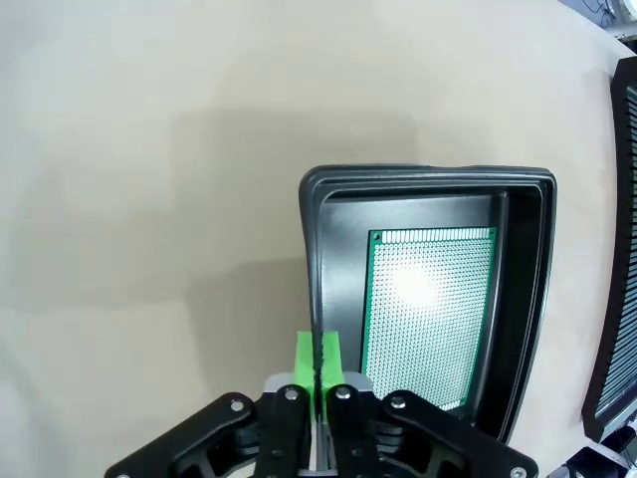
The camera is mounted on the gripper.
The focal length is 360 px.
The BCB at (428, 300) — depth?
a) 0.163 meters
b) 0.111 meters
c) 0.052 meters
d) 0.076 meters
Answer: a
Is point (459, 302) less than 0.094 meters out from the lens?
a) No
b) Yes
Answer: a
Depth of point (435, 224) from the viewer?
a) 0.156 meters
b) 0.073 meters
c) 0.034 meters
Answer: a
